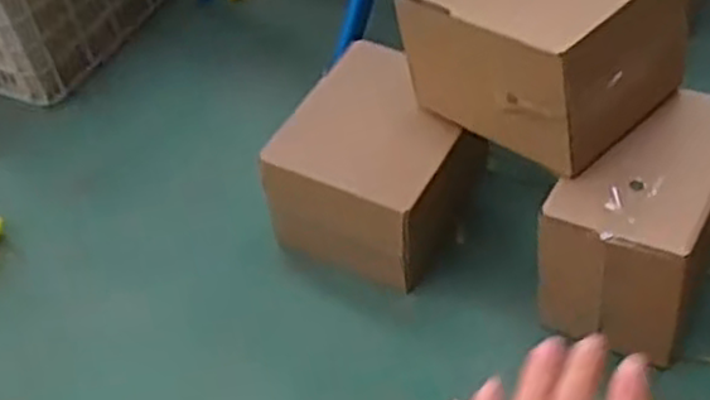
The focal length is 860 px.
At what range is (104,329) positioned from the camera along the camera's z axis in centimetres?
109.5

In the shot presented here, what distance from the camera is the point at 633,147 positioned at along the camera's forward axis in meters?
0.944

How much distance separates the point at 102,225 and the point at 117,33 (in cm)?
41.3

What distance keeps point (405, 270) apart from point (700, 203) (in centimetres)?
35.5

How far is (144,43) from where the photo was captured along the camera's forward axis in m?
1.552

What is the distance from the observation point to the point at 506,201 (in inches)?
44.00

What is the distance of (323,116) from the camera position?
1.081 meters

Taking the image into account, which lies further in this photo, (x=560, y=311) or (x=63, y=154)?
(x=63, y=154)

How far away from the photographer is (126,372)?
3.430 feet

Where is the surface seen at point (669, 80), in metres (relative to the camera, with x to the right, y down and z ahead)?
(0.350, -0.133, 0.958)

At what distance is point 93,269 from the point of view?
46.20 inches

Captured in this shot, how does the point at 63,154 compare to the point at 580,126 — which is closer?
the point at 580,126

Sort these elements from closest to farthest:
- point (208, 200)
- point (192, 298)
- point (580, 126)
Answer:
point (580, 126)
point (192, 298)
point (208, 200)

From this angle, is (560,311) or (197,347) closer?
(560,311)

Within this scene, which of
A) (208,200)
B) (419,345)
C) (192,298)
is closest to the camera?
(419,345)

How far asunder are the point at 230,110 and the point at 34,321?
457 mm

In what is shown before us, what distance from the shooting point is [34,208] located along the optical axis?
1265 millimetres

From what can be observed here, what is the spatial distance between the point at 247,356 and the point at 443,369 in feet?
0.814

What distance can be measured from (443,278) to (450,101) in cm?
22.7

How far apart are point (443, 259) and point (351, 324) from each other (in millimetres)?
144

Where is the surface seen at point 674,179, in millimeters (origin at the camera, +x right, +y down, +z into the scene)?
(338, -21, 904)

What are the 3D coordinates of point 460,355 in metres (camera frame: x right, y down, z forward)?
(0.124, 0.181, 0.996)

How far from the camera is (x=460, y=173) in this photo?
1.196 metres
